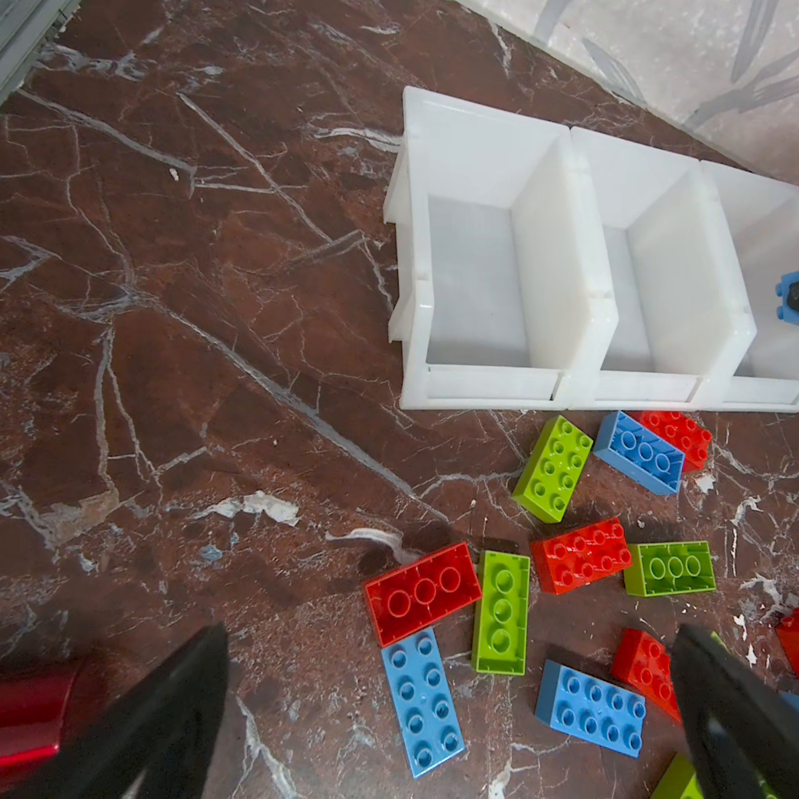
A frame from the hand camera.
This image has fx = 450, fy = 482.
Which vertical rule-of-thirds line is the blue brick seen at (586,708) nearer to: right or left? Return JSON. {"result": "right"}
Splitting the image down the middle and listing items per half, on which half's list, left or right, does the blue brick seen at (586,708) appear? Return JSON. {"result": "right"}
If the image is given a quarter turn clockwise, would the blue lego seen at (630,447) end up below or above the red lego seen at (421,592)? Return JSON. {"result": "below"}
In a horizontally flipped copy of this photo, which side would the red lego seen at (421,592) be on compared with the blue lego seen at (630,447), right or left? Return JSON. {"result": "right"}
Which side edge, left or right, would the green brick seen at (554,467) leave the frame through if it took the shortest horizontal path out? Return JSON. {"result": "right"}
